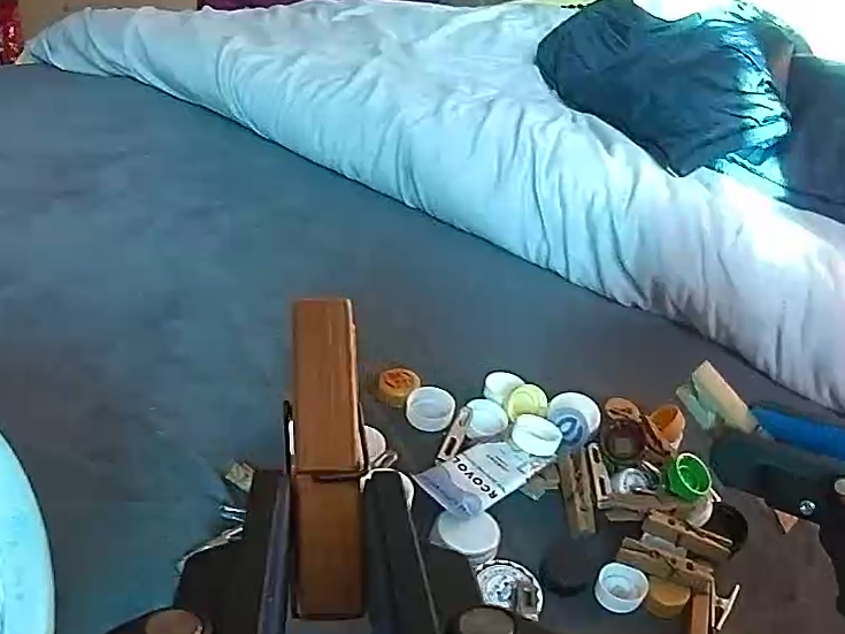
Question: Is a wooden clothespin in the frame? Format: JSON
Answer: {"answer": true}

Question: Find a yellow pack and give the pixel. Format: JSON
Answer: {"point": null}

